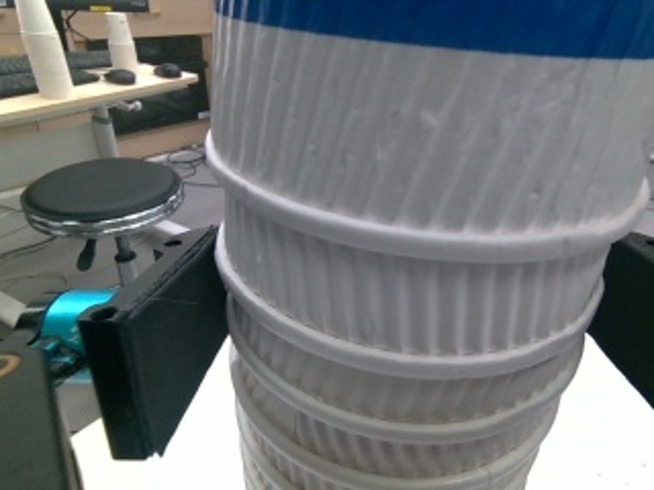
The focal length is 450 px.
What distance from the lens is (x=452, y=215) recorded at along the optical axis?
50 mm

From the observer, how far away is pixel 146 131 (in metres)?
2.526

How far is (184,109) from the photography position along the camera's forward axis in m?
2.697

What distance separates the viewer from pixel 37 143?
1597mm

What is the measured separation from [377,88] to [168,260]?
0.053 m

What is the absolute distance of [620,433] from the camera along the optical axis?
0.358 metres

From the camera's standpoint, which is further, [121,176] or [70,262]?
[70,262]

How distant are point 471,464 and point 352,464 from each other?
0.065ft

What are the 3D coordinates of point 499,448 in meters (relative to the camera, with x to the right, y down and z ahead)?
(0.029, 0.034, 0.072)

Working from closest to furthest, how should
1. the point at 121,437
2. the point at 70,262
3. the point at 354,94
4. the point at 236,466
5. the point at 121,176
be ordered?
the point at 354,94 → the point at 121,437 → the point at 236,466 → the point at 121,176 → the point at 70,262

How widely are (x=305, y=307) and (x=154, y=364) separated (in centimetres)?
2.6

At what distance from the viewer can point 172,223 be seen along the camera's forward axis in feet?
6.264

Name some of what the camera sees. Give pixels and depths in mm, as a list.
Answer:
- black stool [101, 201]: 964 mm
- ribbed cups [413, 297]: 55 mm

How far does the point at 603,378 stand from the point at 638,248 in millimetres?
416

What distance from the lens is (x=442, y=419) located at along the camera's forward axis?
64 millimetres

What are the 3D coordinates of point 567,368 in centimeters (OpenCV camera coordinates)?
(4.0, 2.0, 7.0)

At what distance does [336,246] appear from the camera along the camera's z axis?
55 mm

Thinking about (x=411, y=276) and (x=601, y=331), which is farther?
(x=601, y=331)
